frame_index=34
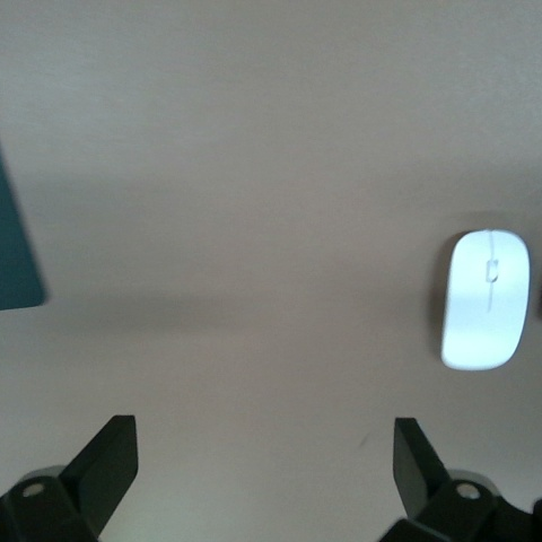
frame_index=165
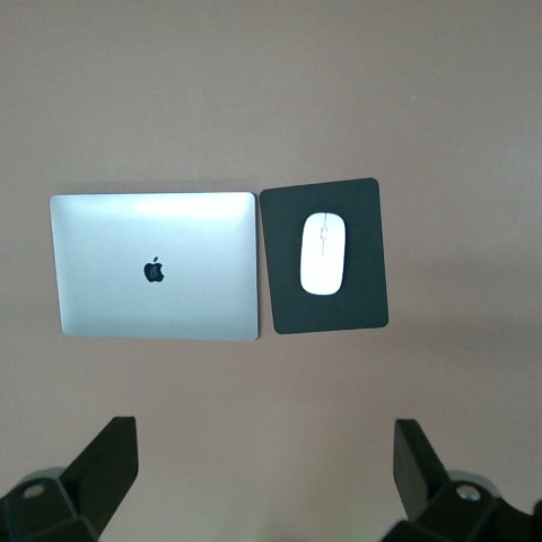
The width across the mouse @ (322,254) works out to 2.3 inches.
